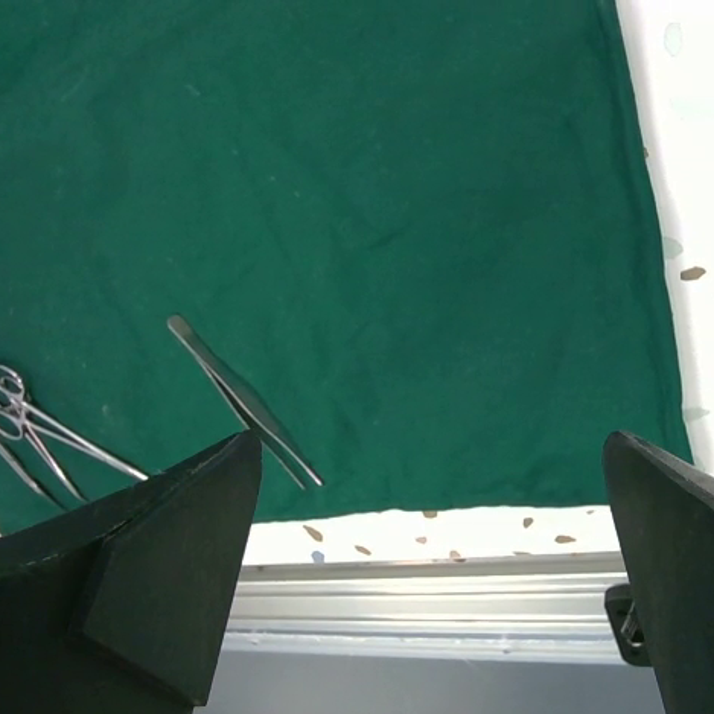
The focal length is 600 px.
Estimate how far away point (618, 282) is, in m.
0.27
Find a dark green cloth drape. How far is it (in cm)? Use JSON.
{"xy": [388, 201], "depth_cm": 28.2}
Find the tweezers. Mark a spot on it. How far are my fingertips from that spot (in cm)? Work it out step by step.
Where the fingertips would meet: at (431, 447), depth ≈ 14.9 cm
Tweezers: at (236, 392), depth ≈ 37.7 cm
Ahead = object depth - fingertip depth = 37.7 - 14.9 = 22.8 cm
Right of the fingertips ≈ -12.5 cm
Down from the fingertips ≈ -0.7 cm
Distance = √(ahead² + right² + down²) = √(22.8² + (-12.5)² + (-0.7)²) = 26.0 cm
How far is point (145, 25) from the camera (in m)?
0.27
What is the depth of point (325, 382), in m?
0.35
